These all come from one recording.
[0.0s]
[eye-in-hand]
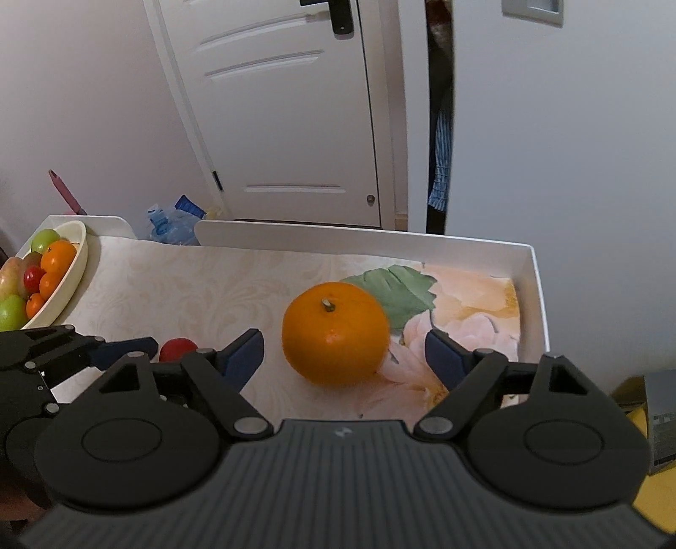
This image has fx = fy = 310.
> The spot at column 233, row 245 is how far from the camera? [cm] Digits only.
25.8
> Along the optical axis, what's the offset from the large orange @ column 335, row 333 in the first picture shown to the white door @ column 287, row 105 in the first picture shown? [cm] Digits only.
88.2
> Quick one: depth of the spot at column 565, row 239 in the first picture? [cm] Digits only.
25.3
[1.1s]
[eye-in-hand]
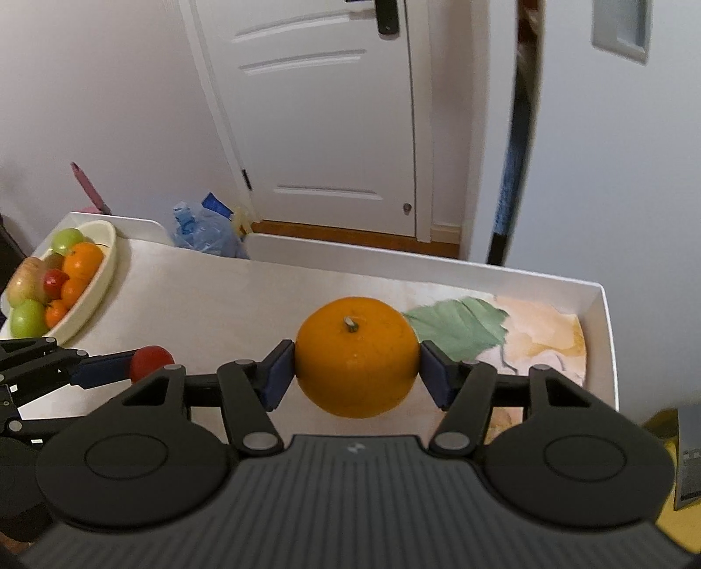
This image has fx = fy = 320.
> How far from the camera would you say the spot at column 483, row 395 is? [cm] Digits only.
7.4
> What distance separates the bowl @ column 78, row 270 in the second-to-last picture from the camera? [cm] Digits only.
26.0
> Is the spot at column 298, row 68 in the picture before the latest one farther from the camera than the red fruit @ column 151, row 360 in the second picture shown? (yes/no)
yes
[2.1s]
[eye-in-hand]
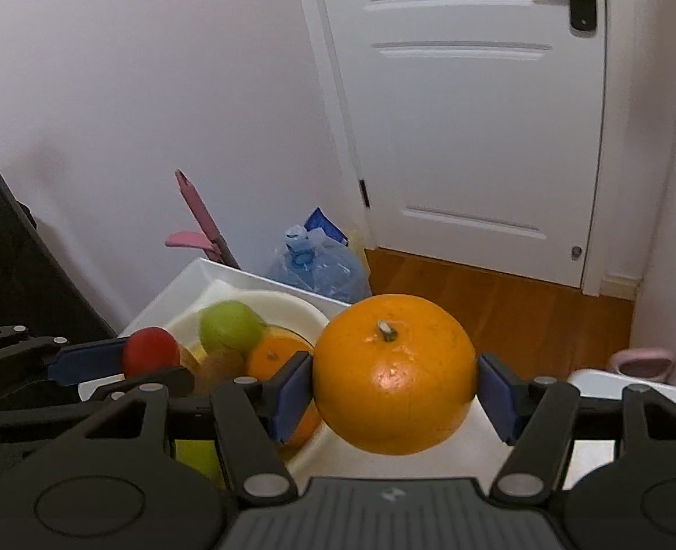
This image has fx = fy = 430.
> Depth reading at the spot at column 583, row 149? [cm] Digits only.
94.1
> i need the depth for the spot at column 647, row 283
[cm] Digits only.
95.4
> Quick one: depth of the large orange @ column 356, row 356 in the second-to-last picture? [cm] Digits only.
11.4
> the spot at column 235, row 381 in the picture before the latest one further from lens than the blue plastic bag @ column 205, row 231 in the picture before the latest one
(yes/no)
no
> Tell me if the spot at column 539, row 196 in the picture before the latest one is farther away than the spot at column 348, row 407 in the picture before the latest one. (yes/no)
yes
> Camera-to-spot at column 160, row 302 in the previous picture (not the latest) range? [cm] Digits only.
25.6
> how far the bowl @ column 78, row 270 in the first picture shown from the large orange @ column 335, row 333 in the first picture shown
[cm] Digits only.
31.0
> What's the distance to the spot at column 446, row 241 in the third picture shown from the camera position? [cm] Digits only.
142.8
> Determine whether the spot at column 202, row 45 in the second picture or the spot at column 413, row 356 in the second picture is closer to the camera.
spot at column 413, row 356 in the second picture
